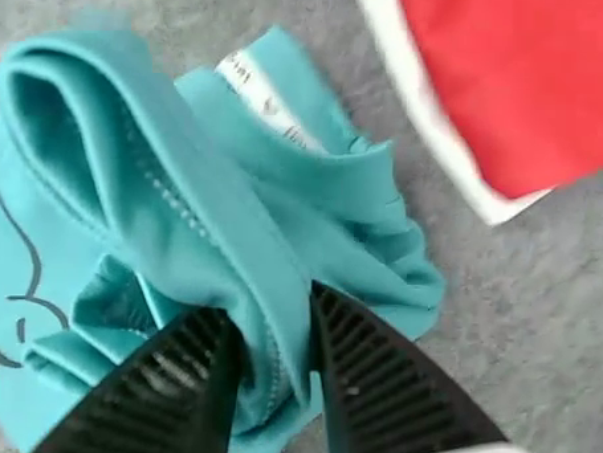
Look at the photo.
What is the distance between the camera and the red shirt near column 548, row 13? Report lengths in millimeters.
roughly 199 millimeters
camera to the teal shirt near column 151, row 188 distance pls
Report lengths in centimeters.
roughly 11.8 centimeters
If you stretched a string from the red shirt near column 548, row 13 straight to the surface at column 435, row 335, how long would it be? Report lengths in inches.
roughly 4.8 inches
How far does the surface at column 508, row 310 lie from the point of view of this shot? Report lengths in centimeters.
roughly 23.8 centimeters
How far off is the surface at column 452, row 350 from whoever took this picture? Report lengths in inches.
roughly 9.2 inches
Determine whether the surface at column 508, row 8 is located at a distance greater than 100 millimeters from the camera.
yes
